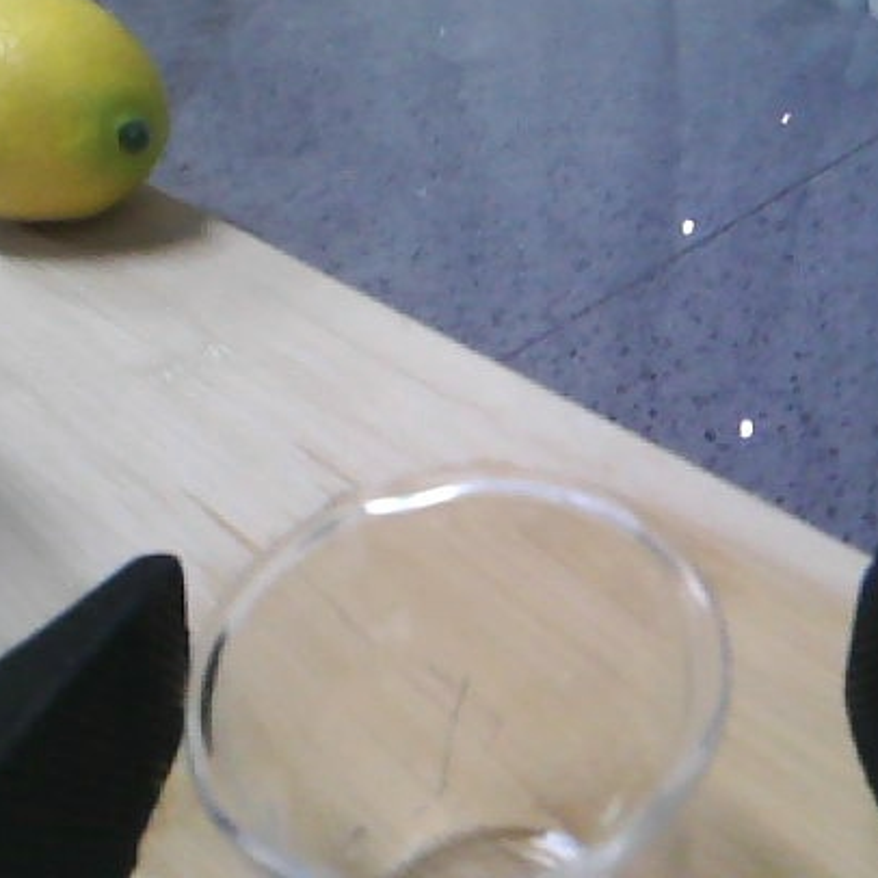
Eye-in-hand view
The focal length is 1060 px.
### Estimate the camera's range to the lemon. Answer in inches.
10

### Relative to the gripper, how far over to the left or right is the lemon, in inches? Positive means left.
+5

### Identify whether the end effector should move up or down in the wrist image to point at the lemon.
up

